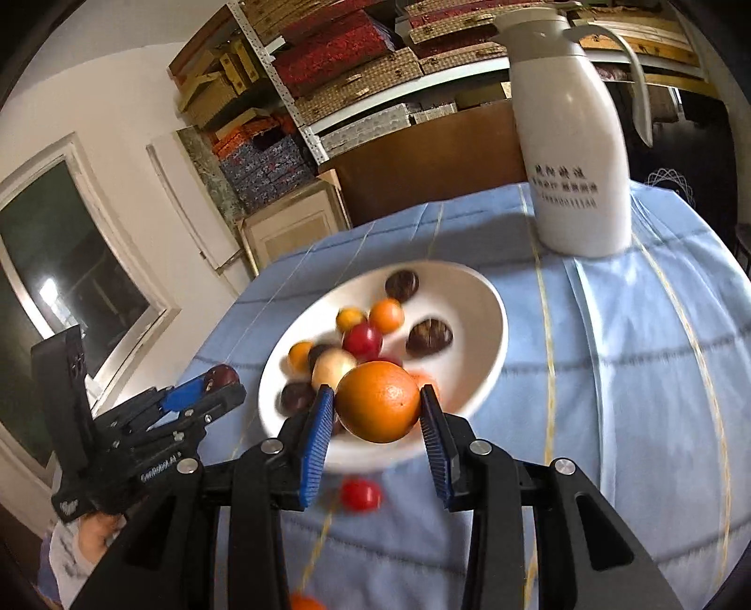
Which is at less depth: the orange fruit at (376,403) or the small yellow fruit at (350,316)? the orange fruit
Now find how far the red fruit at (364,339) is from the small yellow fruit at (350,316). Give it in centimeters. 4.3 centimeters
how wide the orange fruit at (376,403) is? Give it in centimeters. 3.5 centimeters
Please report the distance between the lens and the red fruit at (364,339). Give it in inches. 11.0 inches
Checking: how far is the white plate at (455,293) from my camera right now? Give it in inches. 11.9 inches
